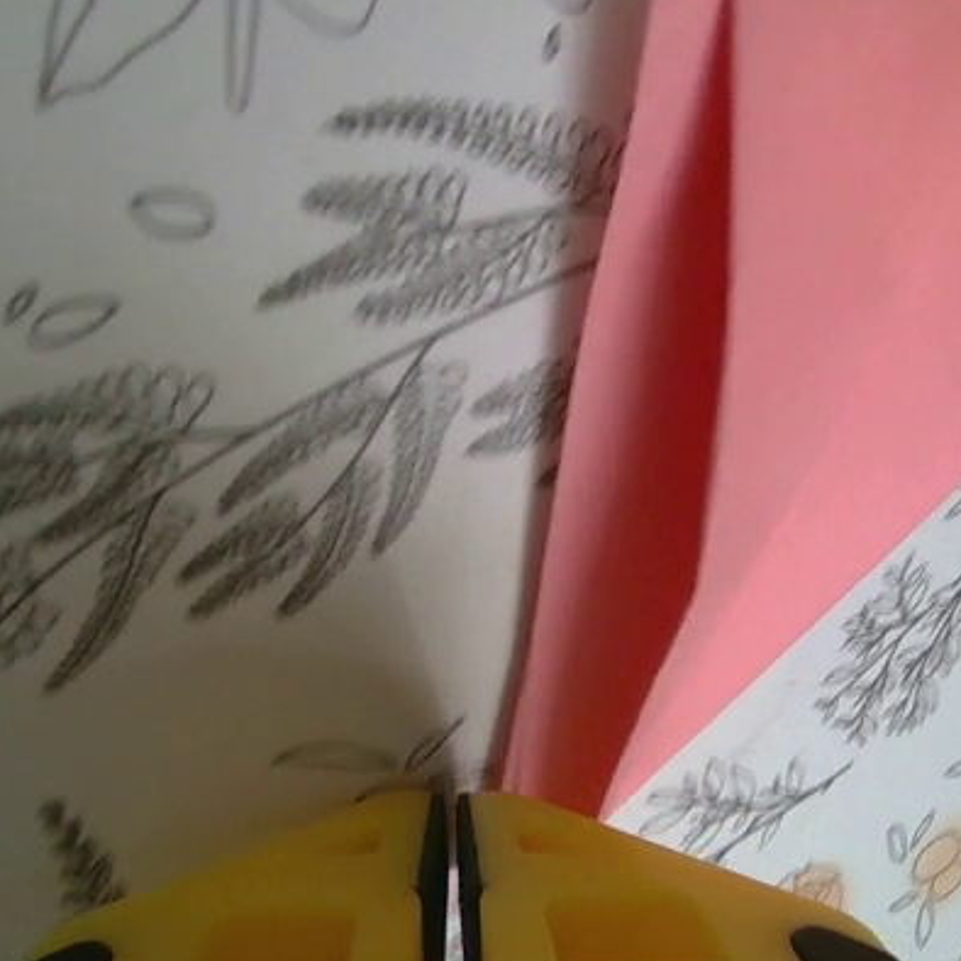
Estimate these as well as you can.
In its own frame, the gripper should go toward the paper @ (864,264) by four centimetres to the right and five centimetres up.
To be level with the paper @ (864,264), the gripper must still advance two centimetres.
